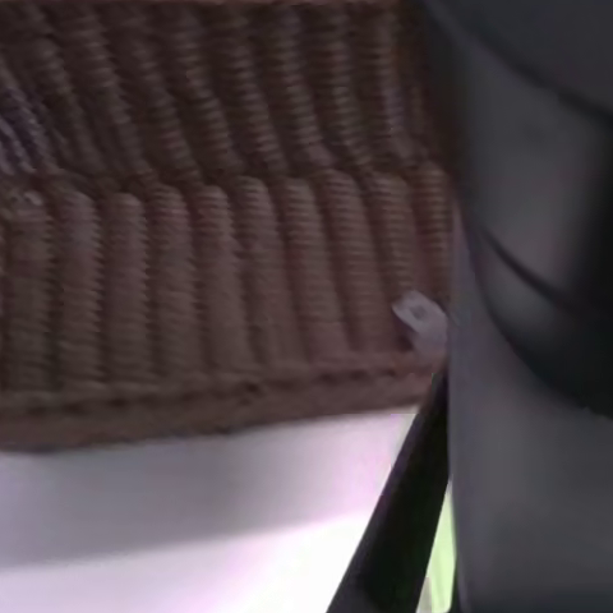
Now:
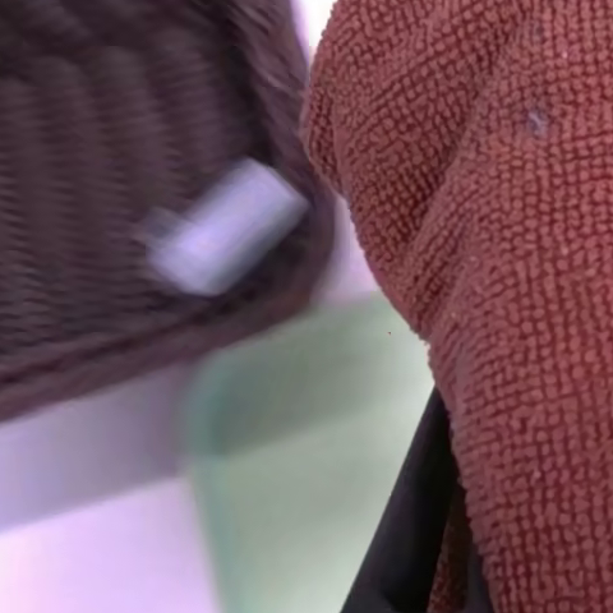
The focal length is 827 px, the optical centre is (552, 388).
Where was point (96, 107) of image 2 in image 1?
[368, 212]
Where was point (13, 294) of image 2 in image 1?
[282, 337]
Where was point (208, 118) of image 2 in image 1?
[457, 236]
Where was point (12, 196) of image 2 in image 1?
[291, 263]
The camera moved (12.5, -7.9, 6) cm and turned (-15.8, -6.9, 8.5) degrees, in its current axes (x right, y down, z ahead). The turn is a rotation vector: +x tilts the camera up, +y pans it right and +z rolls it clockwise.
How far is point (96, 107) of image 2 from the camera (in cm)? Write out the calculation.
In image 1: (368, 212)
Lens distortion: too large to triangulate
Depth ≈ 34.4 cm
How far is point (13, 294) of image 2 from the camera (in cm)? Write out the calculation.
In image 1: (282, 337)
Lens distortion: too large to triangulate
Depth ≈ 32.9 cm
